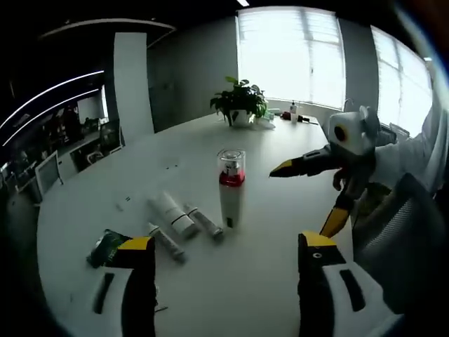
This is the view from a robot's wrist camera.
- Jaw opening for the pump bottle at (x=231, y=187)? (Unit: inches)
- 1.5 in.
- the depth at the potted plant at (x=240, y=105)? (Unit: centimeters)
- 89.7 cm.
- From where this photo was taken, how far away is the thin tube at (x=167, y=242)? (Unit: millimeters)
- 233 mm.
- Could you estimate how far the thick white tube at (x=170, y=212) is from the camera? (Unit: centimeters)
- 30.3 cm.
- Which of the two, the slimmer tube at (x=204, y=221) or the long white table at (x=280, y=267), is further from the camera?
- The slimmer tube.
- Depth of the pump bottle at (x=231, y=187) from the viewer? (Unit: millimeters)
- 231 mm.
